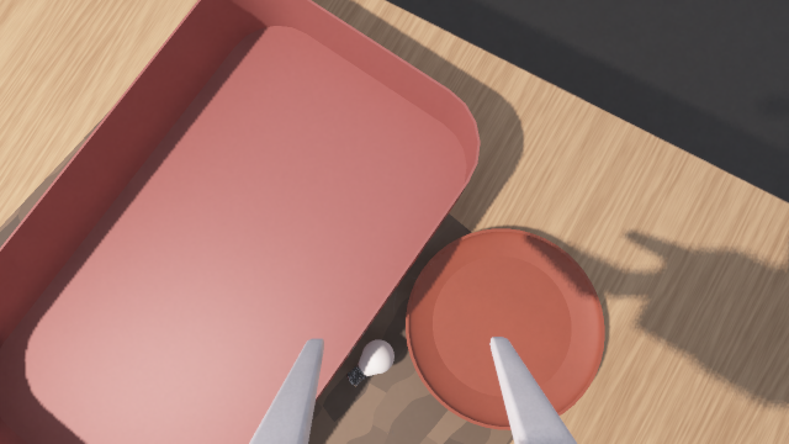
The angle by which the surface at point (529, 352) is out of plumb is 90°.
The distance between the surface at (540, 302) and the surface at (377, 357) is 13 centimetres.
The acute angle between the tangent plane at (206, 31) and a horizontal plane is 90°.
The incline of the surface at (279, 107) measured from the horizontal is 0°.
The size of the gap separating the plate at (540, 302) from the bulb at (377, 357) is 1 centimetre.
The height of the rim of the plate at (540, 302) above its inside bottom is 1 centimetre.
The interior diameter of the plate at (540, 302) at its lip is 14 centimetres.
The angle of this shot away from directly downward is 8°.
